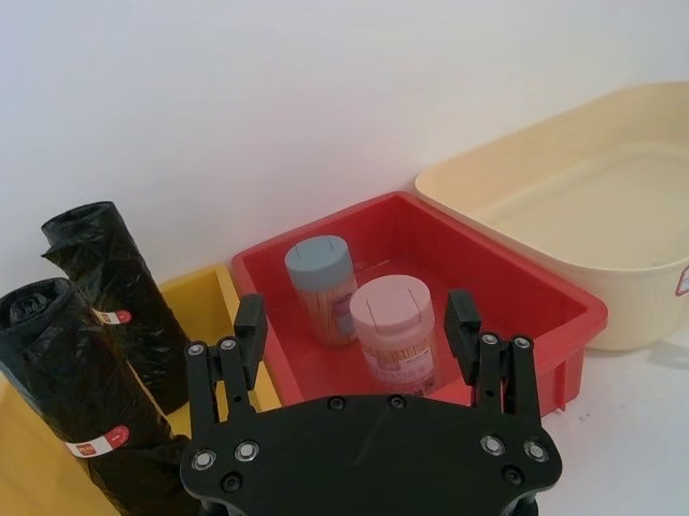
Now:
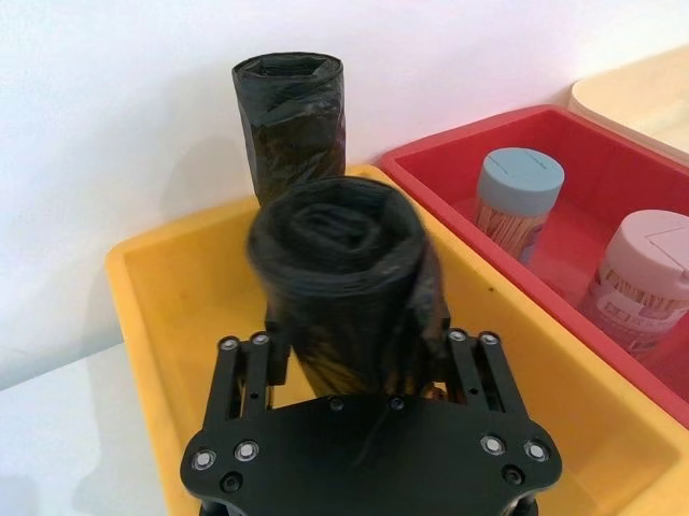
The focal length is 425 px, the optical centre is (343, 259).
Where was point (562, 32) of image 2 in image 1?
[388, 135]
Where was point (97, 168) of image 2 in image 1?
out of view
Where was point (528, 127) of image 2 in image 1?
[376, 213]
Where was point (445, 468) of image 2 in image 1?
on the gripper
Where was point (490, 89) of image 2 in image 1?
[329, 190]
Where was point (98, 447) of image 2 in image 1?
out of view
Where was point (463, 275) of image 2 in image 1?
hidden
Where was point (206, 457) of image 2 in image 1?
on the gripper
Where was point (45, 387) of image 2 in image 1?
out of view
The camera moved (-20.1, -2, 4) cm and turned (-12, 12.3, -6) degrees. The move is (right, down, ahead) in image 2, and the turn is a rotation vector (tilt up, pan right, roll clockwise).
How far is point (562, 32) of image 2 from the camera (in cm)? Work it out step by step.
Same point in image 1: (388, 135)
Lens distortion: small
With the camera's turn undone = (388, 135) rotated by (12, -12.3, 6) degrees = (315, 32)
Disparity in x = 315 - 562 = -247 px
Pixels from centre = 315 - 343 = -28 px
Depth = (focal length * move right - pixels from centre * move ahead) / disparity = (425 * (-20.1) - (-28) * 4) / (-247) = (-8542.5 - (-112)) / (-247) = -8430.5 / (-247) = 34.1 cm
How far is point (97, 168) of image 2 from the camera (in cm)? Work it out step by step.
Same point in image 1: out of view, so can't triangulate
Depth by eye: about 21.4 cm
